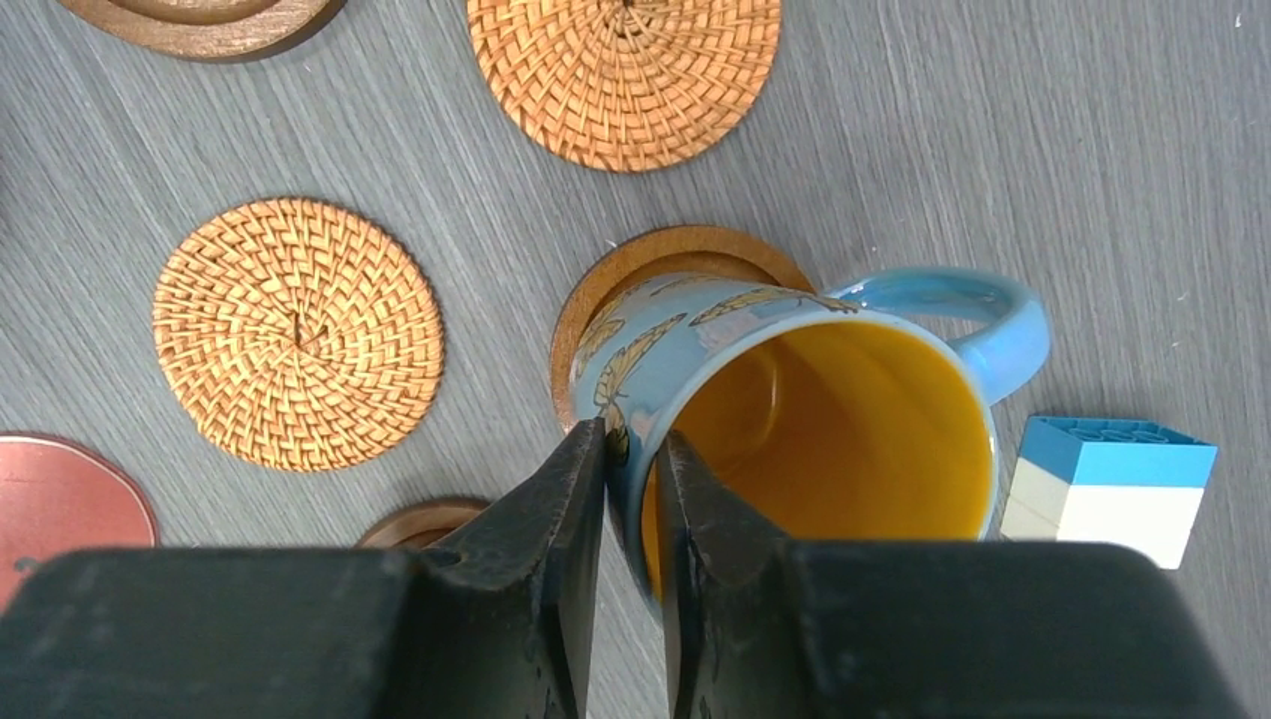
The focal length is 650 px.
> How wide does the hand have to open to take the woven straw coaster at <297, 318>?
9.7 cm.
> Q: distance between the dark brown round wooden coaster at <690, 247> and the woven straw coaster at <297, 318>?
14.1 cm.
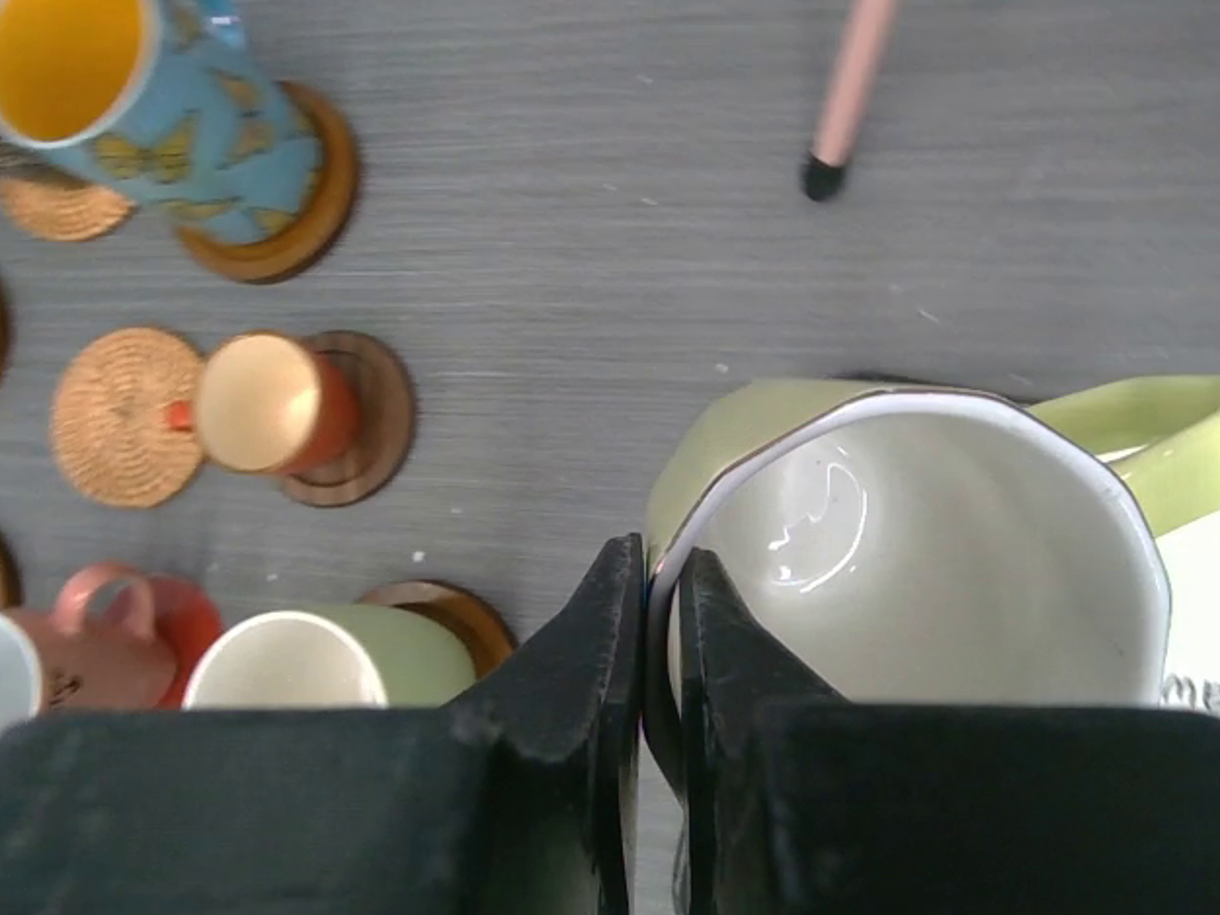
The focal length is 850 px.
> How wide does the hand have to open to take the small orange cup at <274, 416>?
6.9 cm.
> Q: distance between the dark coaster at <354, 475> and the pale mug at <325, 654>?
12.0 cm.
